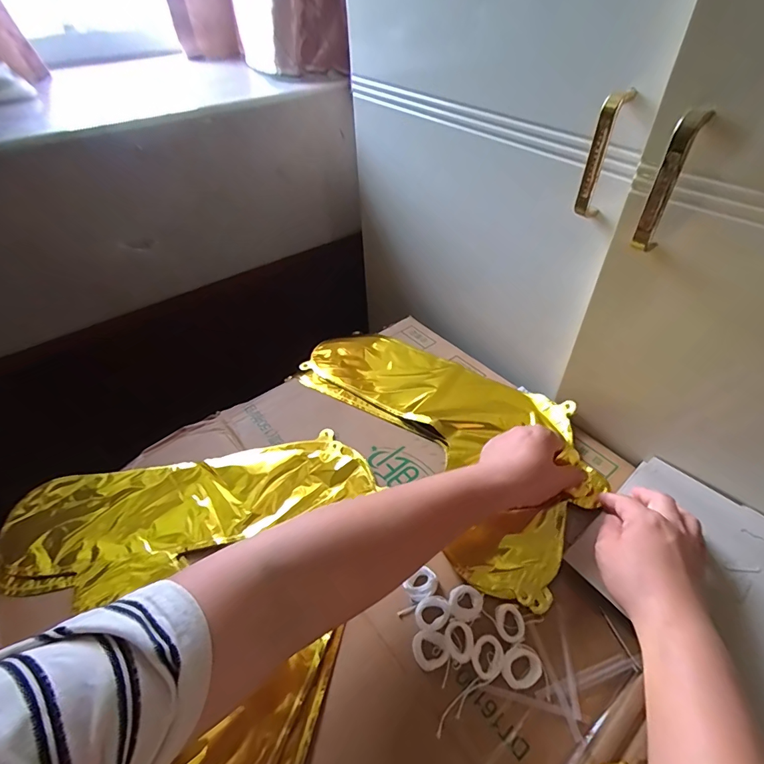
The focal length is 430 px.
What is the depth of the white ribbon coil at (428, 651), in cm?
34.6
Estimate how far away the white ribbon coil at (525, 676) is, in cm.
33.5
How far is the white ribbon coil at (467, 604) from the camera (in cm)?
36.7
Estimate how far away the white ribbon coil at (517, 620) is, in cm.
35.6
